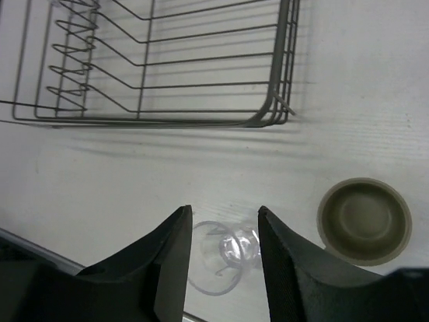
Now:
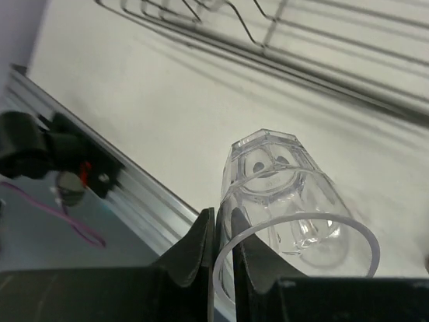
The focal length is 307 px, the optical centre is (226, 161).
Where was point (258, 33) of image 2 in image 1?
[132, 103]
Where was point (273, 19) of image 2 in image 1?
[140, 88]
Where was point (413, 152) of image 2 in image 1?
[276, 158]
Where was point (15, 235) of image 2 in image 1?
out of view
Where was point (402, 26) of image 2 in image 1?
[231, 61]
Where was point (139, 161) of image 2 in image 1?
[62, 254]
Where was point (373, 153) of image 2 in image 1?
[246, 171]
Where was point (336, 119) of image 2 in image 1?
[209, 152]
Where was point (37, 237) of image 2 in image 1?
out of view
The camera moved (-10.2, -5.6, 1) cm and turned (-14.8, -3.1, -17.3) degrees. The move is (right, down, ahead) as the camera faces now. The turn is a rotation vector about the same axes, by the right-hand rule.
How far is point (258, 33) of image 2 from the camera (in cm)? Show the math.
Match in image 1: (132, 103)
Lens distortion: small
With the camera's turn undone = (132, 103) rotated by (14.8, 3.1, 17.3) degrees = (177, -9)
Disparity in x = 177 - 258 = -81 px
Pixels from centre = 177 - 226 = -49 px
Depth = (focal length * move right - pixels from centre * move ahead) / disparity = (307 * (-10.2) - (-49) * 1) / (-81) = (-3131.4 - (-49)) / (-81) = -3082.4 / (-81) = 38.1 cm
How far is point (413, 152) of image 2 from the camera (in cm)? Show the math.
Match in image 1: (276, 158)
Lens distortion: small
With the camera's turn undone = (276, 158) rotated by (14.8, 3.1, 17.3) degrees = (306, 96)
Disparity in x = 306 - 413 = -107 px
Pixels from centre = 306 - 226 = 80 px
Depth = (focal length * move right - pixels from centre * move ahead) / disparity = (307 * (-10.2) - 80 * 1) / (-107) = (-3131.4 - 80) / (-107) = -3211.4 / (-107) = 30.0 cm
